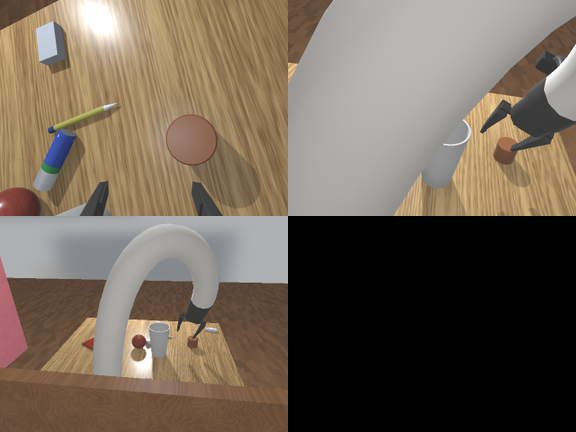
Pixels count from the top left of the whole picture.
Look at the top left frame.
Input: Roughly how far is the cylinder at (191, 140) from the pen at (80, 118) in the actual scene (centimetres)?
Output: 13.2
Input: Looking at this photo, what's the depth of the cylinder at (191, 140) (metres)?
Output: 0.153
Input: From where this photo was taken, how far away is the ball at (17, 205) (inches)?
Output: 7.8
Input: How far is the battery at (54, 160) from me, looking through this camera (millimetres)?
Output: 214
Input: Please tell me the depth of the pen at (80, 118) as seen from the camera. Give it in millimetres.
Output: 223
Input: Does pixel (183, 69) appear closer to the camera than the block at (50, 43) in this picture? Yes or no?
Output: yes
